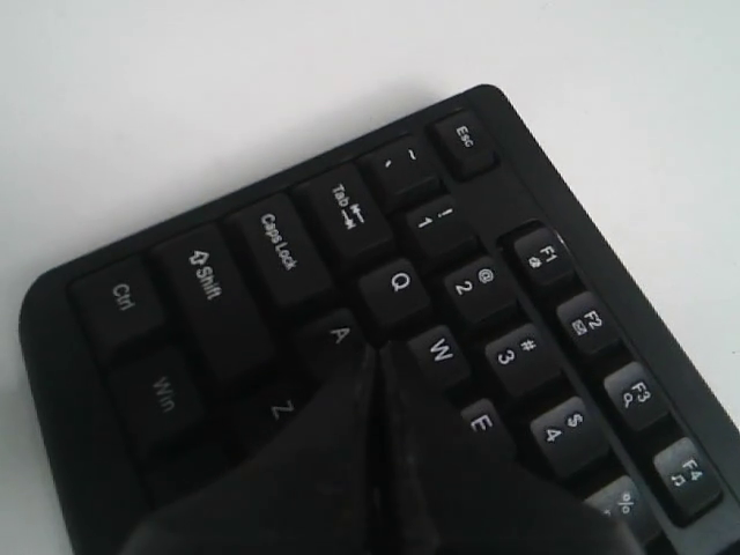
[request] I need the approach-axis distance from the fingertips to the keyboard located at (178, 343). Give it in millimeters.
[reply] about 16 millimeters
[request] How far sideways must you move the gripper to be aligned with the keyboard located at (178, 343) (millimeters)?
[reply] left 45 millimeters
